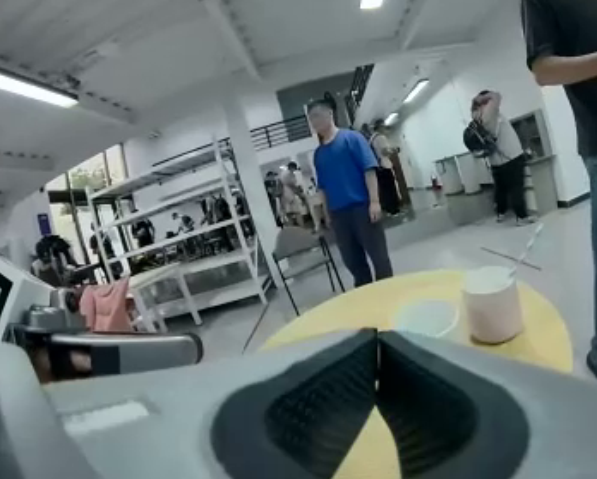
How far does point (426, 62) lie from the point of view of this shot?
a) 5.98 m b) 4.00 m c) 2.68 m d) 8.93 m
b
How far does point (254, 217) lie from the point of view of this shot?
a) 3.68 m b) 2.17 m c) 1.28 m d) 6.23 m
a
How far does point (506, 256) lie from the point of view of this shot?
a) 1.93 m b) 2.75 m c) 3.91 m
a
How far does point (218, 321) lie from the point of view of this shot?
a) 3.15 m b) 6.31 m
a
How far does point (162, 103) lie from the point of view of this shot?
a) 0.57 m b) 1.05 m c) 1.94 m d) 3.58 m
d
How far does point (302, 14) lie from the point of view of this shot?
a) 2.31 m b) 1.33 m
a
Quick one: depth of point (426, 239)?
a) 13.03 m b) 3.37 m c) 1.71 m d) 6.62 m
b
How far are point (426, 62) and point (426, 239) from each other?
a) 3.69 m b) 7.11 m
a
